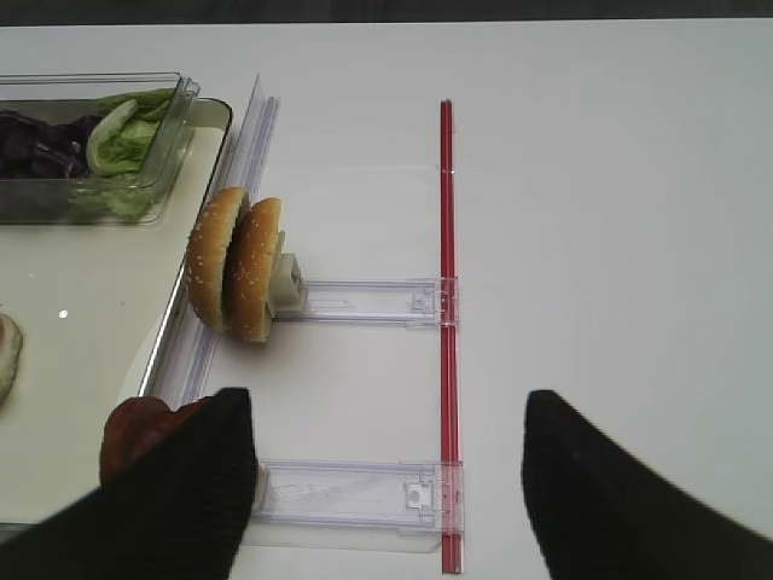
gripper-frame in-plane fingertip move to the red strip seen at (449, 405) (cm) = right by 3.9, down by 13.7
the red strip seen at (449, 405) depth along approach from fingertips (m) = 0.209
